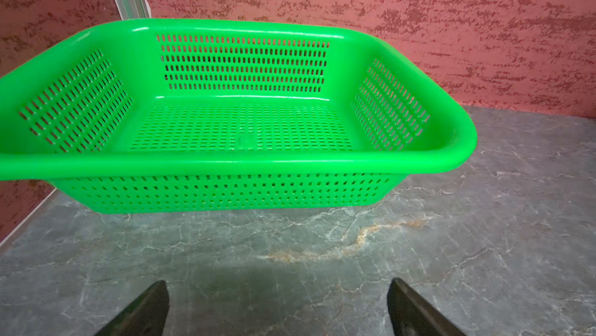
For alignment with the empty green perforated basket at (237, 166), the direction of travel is left.
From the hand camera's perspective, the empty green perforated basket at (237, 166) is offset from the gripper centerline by 0.029 metres up.
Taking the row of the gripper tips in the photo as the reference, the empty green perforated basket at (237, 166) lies above it.
